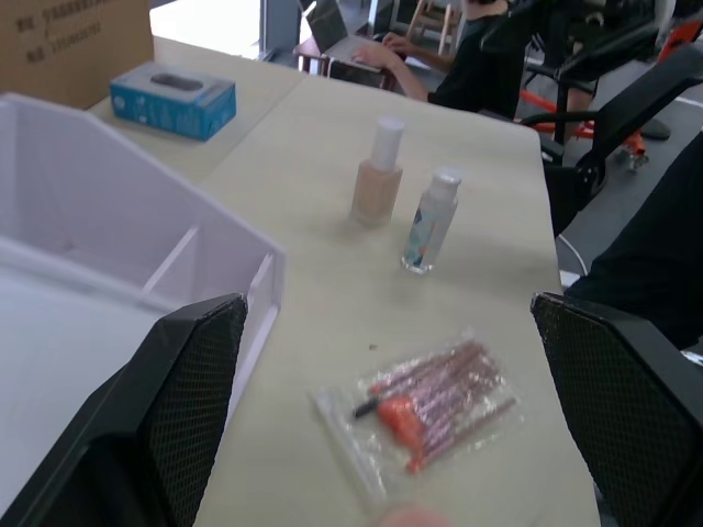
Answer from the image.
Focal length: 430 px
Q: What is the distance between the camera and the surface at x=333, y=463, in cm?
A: 26.6 centimeters
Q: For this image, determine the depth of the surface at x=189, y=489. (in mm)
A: 68 millimeters
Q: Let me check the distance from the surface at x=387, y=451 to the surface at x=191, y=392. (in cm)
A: 23.4 centimeters
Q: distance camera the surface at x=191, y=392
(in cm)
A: 7.0 centimeters
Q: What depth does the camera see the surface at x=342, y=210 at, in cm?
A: 46.2 centimeters
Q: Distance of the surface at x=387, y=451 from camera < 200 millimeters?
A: no
